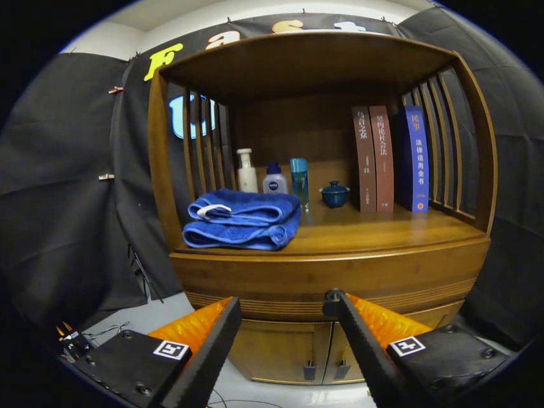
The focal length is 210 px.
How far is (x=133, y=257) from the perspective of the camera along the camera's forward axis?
1.085 metres

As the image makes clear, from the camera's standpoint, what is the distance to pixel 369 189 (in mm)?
412

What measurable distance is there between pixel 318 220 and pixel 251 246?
6.77 inches

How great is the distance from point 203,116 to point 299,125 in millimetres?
272

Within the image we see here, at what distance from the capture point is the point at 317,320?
272 millimetres

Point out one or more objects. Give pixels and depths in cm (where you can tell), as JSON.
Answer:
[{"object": "small lidded pot", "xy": [334, 194], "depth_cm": 47.6}, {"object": "wooden cabinet", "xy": [322, 351]}, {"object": "worktop", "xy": [385, 231], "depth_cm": 29.6}]

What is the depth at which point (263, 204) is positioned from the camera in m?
0.324

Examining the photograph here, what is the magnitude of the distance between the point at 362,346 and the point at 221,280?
0.259m

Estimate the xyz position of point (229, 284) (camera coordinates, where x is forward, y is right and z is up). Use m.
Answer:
(0.292, -0.067, -0.141)

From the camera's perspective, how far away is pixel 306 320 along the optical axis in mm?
277

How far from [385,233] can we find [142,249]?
1300 millimetres

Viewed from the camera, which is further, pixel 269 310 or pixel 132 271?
pixel 132 271

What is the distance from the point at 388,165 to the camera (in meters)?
0.387

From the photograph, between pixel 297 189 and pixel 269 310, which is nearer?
pixel 269 310

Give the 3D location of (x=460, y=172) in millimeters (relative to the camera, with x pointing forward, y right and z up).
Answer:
(275, 363, 79)

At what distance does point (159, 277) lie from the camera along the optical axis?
3.670 ft

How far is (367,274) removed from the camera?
24.1 centimetres

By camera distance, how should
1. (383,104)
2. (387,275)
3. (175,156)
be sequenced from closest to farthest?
(387,275), (383,104), (175,156)
